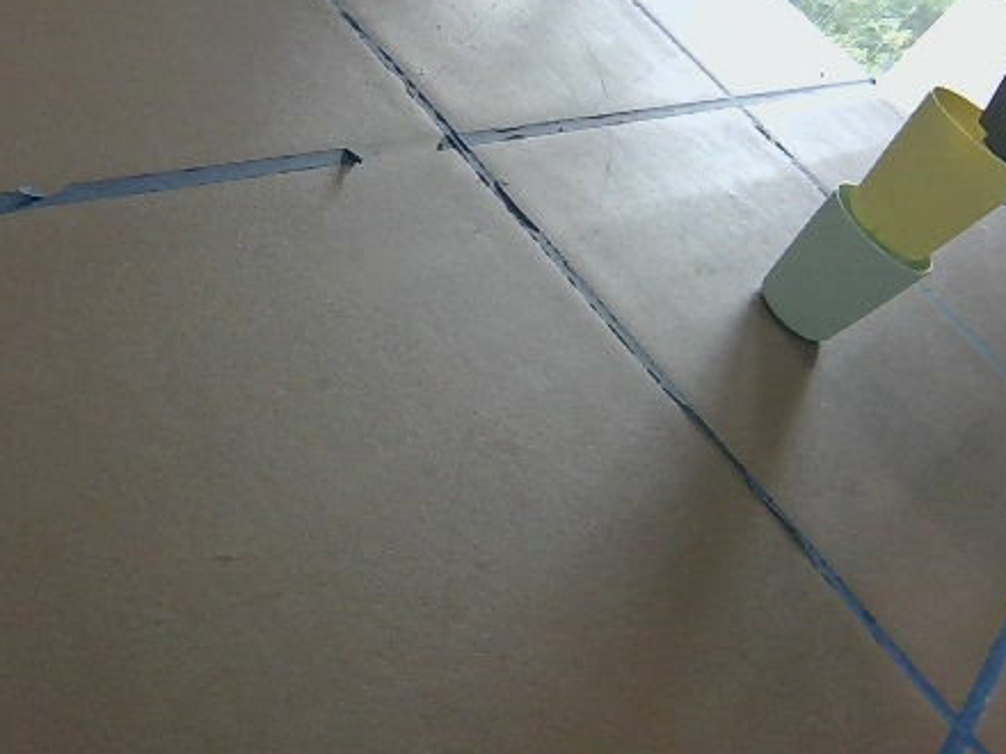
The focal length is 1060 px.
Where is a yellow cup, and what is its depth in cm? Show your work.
Location: (936, 181)
Opposite edges: (894, 139), (972, 222)
Size in pixels = √((972 - 894)² + (222 - 139)²) = 114 px
Real size ≈ 6.3 cm
Distance from the camera = focal length · real size / size in pixels = 1060 · 6.3 / 114 = 58.6 cm
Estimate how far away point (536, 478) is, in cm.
45.9
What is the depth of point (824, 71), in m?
1.146
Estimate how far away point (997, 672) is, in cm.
54.2
